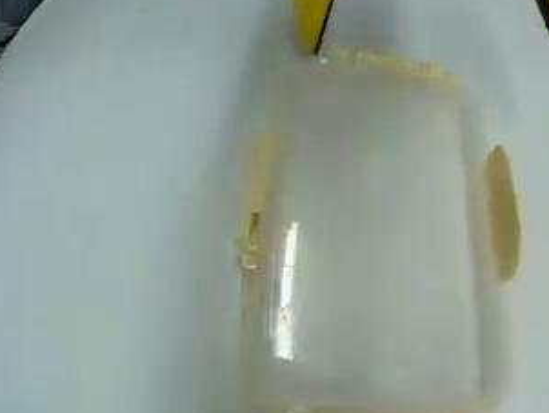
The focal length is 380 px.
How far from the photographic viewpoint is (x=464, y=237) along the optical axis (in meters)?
0.16

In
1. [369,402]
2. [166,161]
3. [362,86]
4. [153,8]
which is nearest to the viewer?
[369,402]

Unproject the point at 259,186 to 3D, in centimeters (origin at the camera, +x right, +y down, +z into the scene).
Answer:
(-0.7, -0.9, 16.9)

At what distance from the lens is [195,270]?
6.04 inches

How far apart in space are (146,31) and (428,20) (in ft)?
0.60

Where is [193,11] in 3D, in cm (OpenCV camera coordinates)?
(-6.2, -12.6, 22.7)

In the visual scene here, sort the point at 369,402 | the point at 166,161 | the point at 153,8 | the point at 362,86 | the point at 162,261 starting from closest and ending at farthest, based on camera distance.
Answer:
1. the point at 369,402
2. the point at 162,261
3. the point at 166,161
4. the point at 362,86
5. the point at 153,8

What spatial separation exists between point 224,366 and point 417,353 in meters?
0.08

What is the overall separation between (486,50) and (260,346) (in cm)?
23.4

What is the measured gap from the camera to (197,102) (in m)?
0.19

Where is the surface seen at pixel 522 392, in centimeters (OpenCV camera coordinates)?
(10.4, 8.0, 12.6)

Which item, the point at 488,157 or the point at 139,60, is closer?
the point at 488,157

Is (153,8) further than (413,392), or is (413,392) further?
(153,8)

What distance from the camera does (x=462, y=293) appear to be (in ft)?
0.48

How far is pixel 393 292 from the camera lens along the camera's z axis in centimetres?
14.8

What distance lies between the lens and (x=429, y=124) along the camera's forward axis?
0.615 feet

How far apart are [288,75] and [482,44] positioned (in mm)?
141

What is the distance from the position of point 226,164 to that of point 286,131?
32 mm

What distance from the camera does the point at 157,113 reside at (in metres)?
0.19

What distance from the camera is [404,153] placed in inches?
7.02

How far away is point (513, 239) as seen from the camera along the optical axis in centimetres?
15.9

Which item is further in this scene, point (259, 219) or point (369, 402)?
point (259, 219)

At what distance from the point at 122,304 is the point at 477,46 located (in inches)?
10.09
